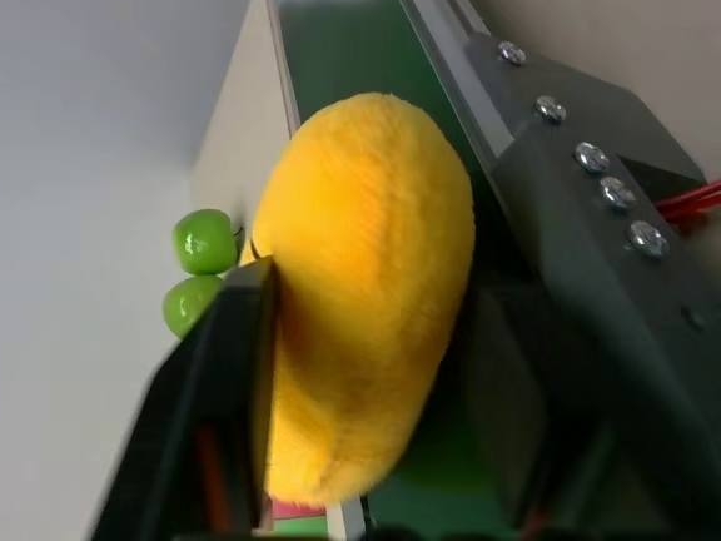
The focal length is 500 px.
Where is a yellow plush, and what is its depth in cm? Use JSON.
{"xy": [363, 222], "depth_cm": 8.2}
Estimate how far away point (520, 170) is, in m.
0.094
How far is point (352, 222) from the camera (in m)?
0.083
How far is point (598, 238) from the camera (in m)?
0.082
